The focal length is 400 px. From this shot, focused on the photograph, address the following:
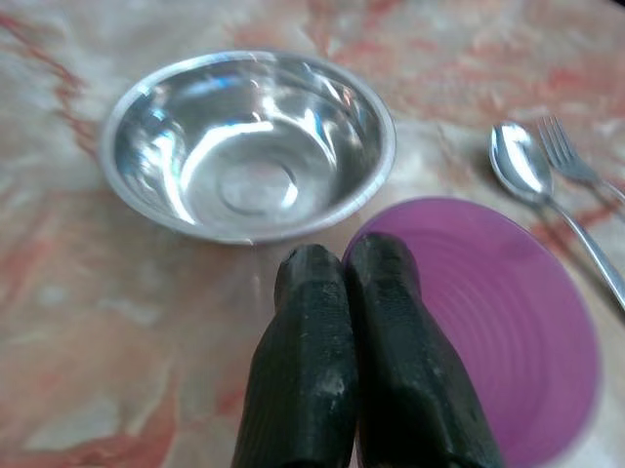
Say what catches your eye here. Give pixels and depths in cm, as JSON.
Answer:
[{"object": "round polished steel bowl", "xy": [249, 141], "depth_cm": 24.8}, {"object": "translucent purple plastic cup", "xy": [488, 322], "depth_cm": 13.6}]

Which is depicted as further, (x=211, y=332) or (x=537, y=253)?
(x=211, y=332)

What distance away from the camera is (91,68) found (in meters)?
0.31

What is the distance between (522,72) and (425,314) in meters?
0.35

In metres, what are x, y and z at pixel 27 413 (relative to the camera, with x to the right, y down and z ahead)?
(-0.120, 0.077, 0.164)

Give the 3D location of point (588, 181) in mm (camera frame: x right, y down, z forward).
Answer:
(183, -33, 259)

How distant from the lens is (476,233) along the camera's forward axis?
0.14 m

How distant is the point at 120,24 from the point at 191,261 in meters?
0.27

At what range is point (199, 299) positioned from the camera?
0.647 ft

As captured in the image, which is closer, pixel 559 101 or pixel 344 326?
pixel 344 326

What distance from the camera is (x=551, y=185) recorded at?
0.793 feet

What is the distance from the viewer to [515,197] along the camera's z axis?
24.8 cm

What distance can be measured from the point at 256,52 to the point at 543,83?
24.8 centimetres

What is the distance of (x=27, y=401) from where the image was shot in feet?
0.55

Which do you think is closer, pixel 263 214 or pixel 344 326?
pixel 344 326

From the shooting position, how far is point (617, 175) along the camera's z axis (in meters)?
0.27

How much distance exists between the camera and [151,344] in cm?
18.3

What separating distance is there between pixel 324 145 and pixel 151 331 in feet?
0.47
